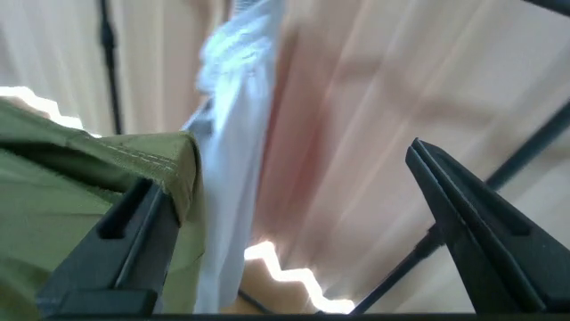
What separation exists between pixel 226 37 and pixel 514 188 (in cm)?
59.3

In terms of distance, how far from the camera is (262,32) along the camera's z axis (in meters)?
0.34

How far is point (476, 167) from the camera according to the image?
563 millimetres

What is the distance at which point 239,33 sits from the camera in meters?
0.34

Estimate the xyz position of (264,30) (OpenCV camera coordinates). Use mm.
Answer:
(-22, -155, 347)

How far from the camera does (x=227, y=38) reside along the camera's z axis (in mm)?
345

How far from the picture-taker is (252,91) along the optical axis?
1.182 feet

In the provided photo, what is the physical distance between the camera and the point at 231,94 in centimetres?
34.2

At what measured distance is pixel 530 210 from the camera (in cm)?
57.0

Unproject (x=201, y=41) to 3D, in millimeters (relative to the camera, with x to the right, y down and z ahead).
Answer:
(-202, -295, 717)

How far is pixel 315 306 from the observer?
1.07 metres

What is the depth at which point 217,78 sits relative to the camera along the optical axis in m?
0.36

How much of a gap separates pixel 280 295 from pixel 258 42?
970mm

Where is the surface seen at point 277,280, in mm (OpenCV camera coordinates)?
(-22, 458, 1104)
